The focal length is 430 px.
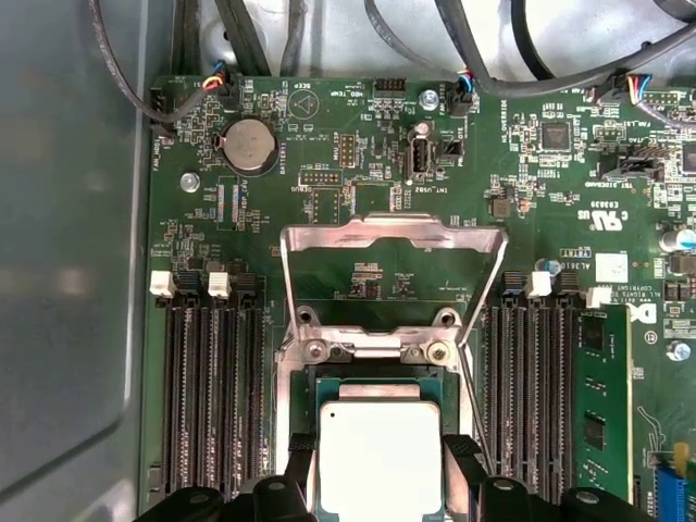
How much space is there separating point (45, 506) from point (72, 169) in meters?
0.095

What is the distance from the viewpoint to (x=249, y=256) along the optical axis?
170mm

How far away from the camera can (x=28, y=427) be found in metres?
0.110

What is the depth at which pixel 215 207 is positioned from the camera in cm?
17.0

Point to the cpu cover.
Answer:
(394,231)

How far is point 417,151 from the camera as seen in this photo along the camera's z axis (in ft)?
0.530

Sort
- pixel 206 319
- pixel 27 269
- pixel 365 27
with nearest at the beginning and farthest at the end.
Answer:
pixel 27 269, pixel 206 319, pixel 365 27

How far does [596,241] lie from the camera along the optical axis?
17.2 centimetres

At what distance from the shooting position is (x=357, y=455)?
5.70 inches

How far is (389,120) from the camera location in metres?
0.173

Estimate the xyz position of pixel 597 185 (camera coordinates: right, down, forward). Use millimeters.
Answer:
(101, -33, 173)

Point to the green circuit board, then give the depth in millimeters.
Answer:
(327, 131), 172 millimeters

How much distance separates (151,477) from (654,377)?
0.201 metres

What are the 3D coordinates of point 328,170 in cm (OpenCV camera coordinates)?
(-0.8, -3.9, 17.2)

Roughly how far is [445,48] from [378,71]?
3.1cm

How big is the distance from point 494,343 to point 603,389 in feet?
0.128

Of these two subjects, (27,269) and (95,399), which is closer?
(27,269)

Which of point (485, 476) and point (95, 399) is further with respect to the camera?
point (95, 399)

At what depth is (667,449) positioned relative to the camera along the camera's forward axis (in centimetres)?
16.8
